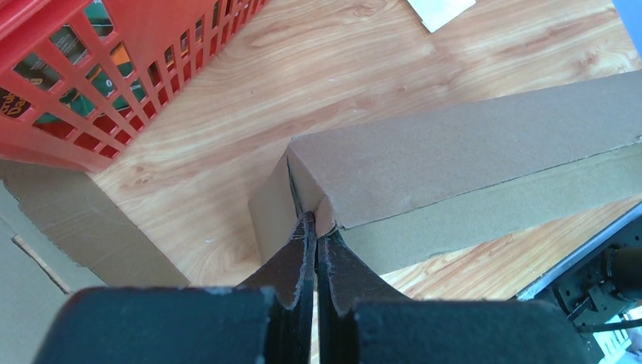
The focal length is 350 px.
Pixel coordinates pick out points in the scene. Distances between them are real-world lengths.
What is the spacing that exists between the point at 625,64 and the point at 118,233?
2.249ft

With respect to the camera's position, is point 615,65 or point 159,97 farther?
point 615,65

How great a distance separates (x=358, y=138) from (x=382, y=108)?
23.3 centimetres

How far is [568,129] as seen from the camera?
0.172m

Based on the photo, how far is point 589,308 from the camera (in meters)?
0.406

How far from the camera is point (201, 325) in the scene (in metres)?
0.031

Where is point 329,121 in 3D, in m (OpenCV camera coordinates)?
(0.009, -0.061, 0.361)

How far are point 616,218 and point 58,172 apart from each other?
2.023ft

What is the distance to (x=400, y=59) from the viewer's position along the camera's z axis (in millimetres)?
398

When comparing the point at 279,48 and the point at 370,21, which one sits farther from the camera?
the point at 370,21

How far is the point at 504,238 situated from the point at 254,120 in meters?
0.305

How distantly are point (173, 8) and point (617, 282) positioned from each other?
52.1 cm

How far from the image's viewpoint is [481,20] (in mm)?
444

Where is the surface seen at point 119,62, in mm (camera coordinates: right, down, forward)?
(-103, -61, 178)

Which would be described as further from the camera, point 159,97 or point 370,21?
point 370,21

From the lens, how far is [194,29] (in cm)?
23.1

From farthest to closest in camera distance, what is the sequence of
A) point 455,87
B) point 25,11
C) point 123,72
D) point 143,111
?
point 455,87 > point 143,111 > point 123,72 > point 25,11

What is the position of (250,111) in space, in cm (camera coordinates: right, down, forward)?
(-6.7, -6.8, 33.8)

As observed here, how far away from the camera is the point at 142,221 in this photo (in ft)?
0.971

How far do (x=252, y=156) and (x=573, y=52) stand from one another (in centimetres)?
46.9

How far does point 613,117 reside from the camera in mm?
181

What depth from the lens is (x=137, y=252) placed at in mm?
276

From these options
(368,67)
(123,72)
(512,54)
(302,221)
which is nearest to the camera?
(302,221)
